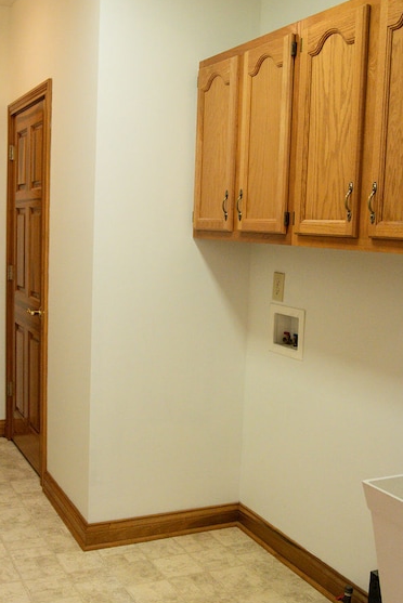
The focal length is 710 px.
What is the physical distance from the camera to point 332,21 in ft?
7.63

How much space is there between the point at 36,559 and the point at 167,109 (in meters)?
2.05

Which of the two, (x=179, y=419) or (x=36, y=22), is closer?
(x=179, y=419)

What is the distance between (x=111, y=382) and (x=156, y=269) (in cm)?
55

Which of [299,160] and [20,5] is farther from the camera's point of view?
[20,5]

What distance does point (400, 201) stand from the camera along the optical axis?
6.78 ft

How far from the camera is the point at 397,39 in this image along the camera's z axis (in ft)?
6.82

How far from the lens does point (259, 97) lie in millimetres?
2732

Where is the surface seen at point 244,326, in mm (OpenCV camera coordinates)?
(203, 120, 3450)

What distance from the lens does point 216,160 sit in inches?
120

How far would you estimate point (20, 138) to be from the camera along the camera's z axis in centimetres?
439

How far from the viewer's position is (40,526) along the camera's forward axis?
3371mm

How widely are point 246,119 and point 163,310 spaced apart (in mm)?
932

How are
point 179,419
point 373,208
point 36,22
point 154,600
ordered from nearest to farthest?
point 373,208
point 154,600
point 179,419
point 36,22

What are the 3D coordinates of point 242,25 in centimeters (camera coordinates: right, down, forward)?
(18, -126, 328)

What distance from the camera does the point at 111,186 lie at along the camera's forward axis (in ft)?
10.1

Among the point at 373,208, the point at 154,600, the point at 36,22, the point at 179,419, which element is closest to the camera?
the point at 373,208

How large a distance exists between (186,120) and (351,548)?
75.6 inches

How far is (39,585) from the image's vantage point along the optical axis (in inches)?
111

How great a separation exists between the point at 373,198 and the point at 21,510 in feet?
7.92

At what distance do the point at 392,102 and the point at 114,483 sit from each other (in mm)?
2009

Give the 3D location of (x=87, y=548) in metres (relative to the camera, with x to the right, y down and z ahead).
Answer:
(-0.51, 1.10, 3.14)
